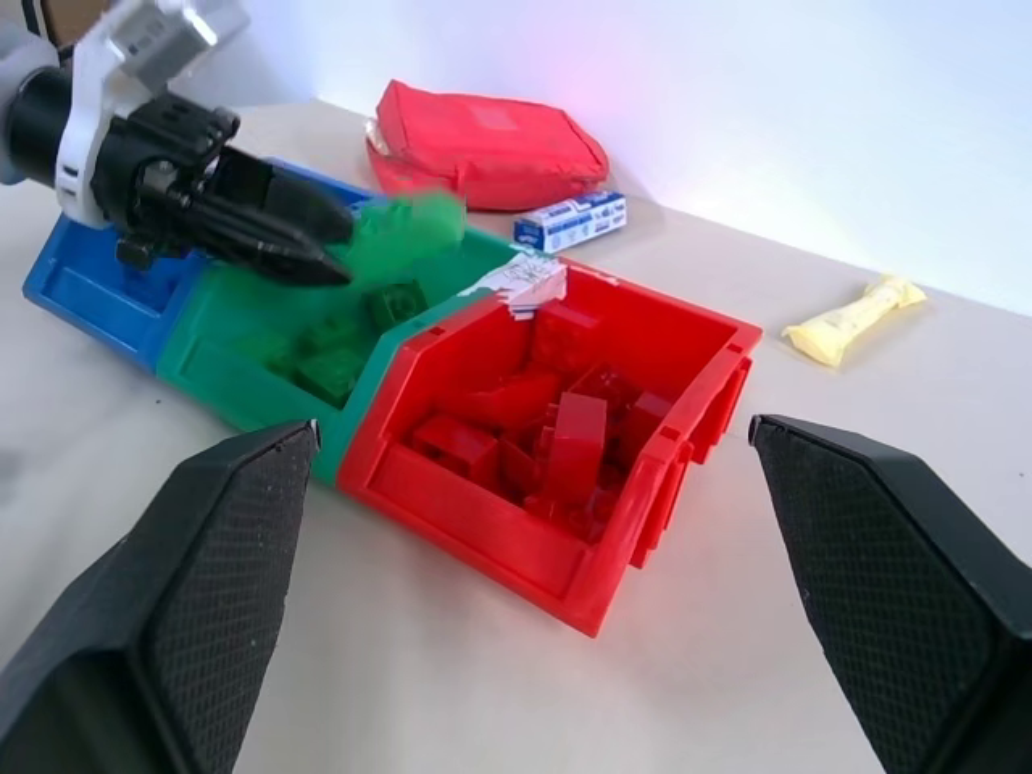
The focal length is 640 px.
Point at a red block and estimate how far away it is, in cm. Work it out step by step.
Position in the image: (460, 447)
Endpoints: (418, 426), (497, 466)
Apparent size = √((497 - 418)² + (466 - 426)²) = 89 px
Real size ≈ 3.7 cm
Distance from the camera = focal length × real size / apparent size = 640 × 3.7 / 89 = 26.6 cm
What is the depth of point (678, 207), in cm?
73.1
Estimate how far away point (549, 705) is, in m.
0.218
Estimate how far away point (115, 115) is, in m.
0.246
